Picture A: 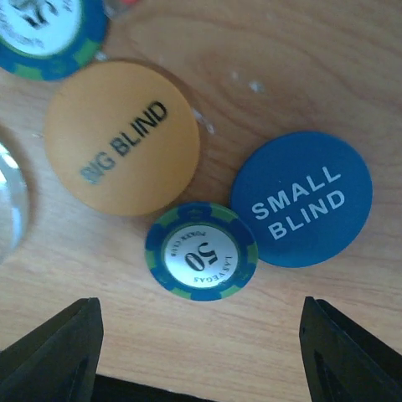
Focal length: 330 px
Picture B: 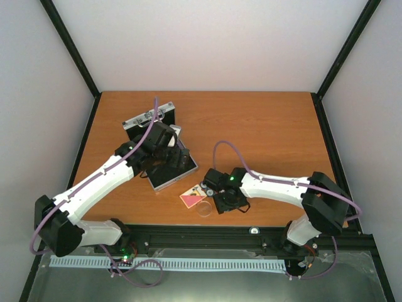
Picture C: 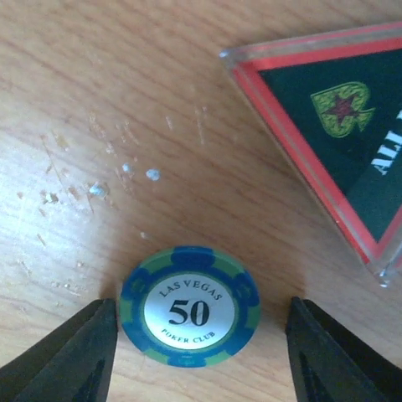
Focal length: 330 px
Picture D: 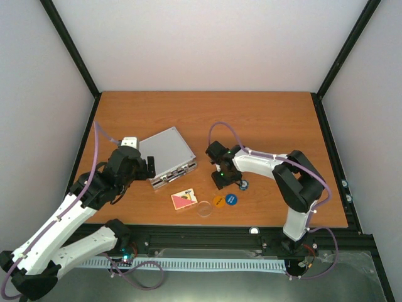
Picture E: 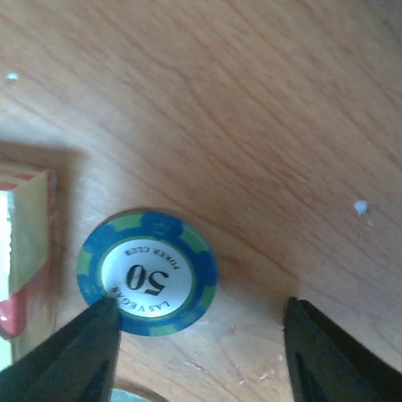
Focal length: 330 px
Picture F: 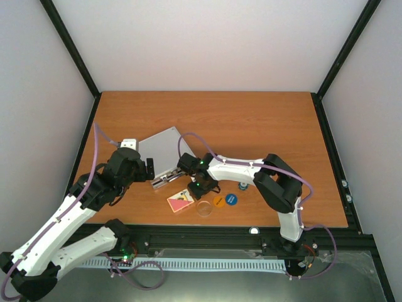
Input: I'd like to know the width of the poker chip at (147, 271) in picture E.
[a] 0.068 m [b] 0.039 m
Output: b
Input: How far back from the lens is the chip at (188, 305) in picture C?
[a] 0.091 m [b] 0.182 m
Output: a
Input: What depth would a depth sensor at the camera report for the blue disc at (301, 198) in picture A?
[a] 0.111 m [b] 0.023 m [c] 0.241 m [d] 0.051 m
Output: a
